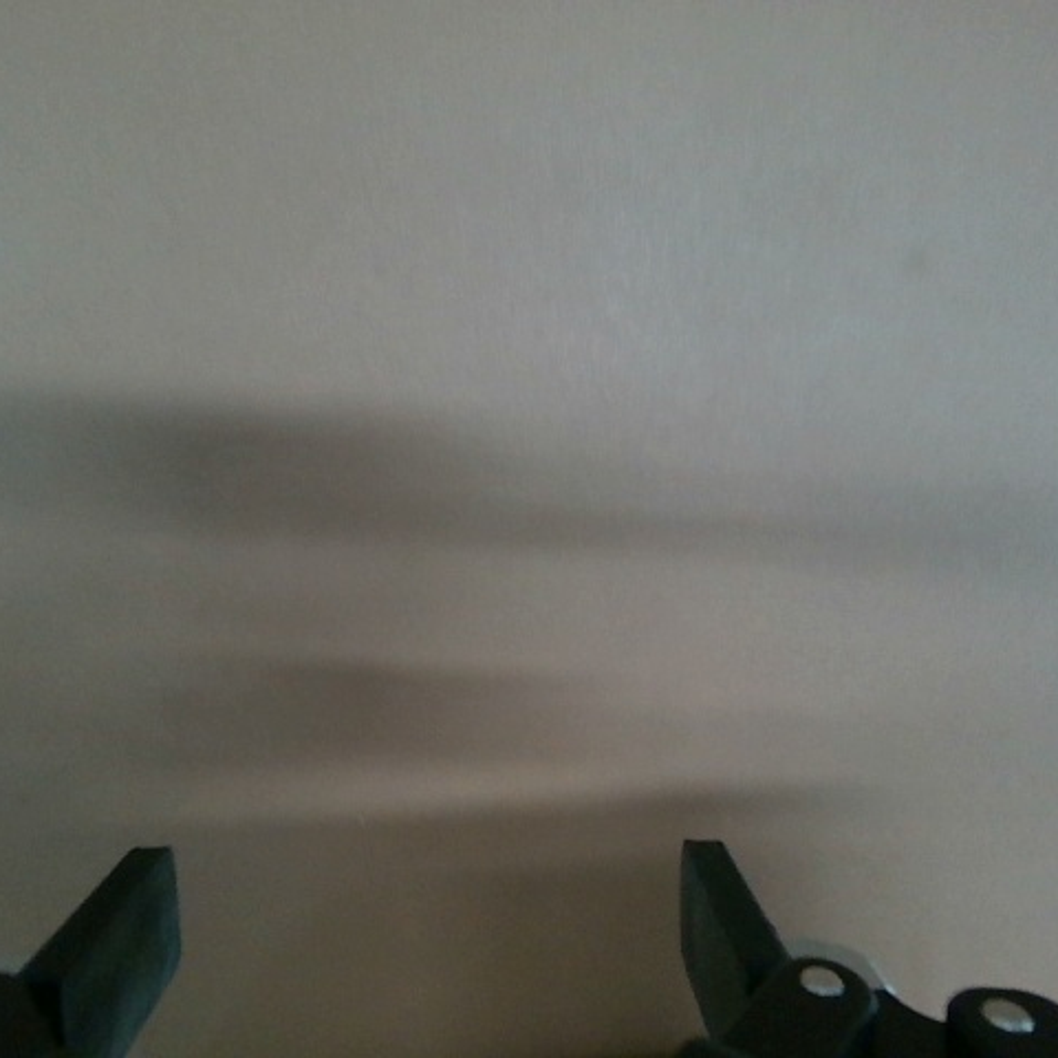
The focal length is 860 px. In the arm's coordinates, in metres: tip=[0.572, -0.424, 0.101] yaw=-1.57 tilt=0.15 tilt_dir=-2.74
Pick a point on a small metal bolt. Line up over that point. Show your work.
Small metal bolt: at (1006, 1015)
Where the gripper would land: (433, 659)
Error right in the picture ≈ 0.065 m
Error up in the picture ≈ 0.023 m (measured in the arm's xy plane; from this camera angle, the point appears below the landing spot)
Picture right, in the arm's axes = (cos(yaw), sin(yaw)) = (cos(-1.57), sin(-1.57)) = (0.001, -1.000)
Picture up, in the arm's axes = (-sin(yaw), cos(yaw)) = (1.000, 0.001)
Move = error right × picture right + error up × picture up = 0.065 × (0.001, -1.000) + 0.023 × (1.000, 0.001) = (0.023, -0.065) m
New position = tip + move = (0.572, -0.424) + (0.023, -0.065) = (0.595, -0.489) m
Distance to move = √(0.023² + (-0.065)²) = 0.069 m
Lined up before moving (within 0.02 m)? 0.069 ≥ 0.02, so no
